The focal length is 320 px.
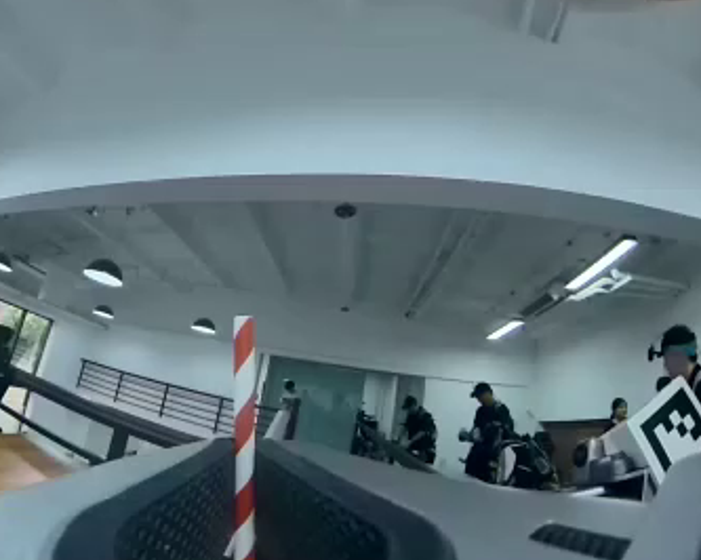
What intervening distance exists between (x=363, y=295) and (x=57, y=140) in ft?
19.199

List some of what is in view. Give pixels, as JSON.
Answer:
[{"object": "red-and-white striped straw", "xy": [243, 487]}]

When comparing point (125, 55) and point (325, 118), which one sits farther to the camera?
point (125, 55)

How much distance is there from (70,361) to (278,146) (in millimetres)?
8270

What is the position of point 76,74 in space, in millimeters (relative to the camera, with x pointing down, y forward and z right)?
(-2067, 1956, -2413)

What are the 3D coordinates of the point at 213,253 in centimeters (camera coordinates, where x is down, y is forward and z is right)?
(-50.7, 545.3, -247.9)

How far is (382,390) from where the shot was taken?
6.799 meters

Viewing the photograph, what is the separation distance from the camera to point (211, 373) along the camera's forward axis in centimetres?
652.9

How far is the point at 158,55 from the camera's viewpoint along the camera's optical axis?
190.3 centimetres

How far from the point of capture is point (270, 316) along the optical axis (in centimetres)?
696.9

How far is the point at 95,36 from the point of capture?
5.685 feet

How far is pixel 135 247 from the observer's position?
520.2 centimetres

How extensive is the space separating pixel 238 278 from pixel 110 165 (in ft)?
16.828

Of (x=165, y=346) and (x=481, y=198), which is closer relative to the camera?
(x=481, y=198)

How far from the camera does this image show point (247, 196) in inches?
59.68

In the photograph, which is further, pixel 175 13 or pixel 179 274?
pixel 179 274

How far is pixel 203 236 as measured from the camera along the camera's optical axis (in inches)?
194.50

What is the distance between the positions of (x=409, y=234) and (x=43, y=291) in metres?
6.510
